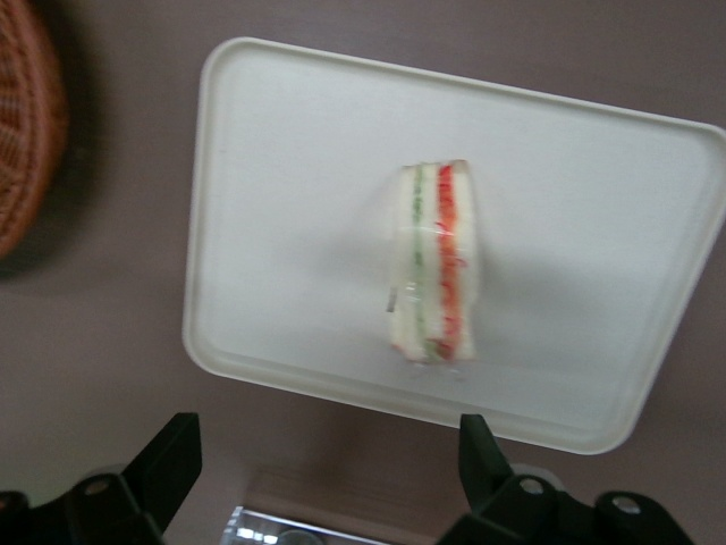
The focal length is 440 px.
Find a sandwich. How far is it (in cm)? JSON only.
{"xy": [435, 268], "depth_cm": 29.7}
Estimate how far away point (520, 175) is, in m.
0.317
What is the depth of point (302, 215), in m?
0.343
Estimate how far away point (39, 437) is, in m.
0.435
